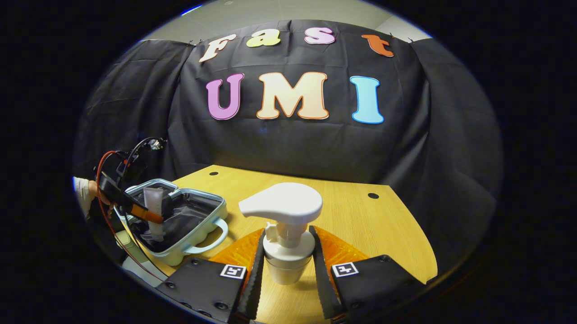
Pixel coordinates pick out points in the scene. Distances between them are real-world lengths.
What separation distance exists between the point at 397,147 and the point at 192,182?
3.787 ft

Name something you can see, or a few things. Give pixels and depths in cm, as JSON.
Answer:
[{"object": "black cloth wall", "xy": [288, 148], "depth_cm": 78.4}, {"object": "light wooden tabletop", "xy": [360, 225], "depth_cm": 40.5}]

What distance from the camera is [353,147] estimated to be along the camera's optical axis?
70.9 cm

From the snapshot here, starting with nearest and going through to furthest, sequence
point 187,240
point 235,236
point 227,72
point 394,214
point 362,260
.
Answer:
point 362,260
point 187,240
point 235,236
point 394,214
point 227,72

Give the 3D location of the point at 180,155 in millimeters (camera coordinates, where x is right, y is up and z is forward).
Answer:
(-907, 97, 951)

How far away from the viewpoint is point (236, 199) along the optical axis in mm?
559

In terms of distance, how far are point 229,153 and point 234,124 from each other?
8.37 inches

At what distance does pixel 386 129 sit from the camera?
0.647m

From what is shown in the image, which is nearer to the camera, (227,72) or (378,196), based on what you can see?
(378,196)

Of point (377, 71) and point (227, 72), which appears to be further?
point (227, 72)

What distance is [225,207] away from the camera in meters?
0.411

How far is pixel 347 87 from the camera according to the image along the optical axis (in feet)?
2.098

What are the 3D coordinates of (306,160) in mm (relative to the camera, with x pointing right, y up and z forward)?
(91, 30, 784)

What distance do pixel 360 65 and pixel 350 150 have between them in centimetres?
62.0

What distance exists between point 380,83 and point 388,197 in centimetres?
71.7

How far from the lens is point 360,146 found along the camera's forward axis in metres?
0.700

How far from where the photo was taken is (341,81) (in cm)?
63.7

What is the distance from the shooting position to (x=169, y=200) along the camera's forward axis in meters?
0.378
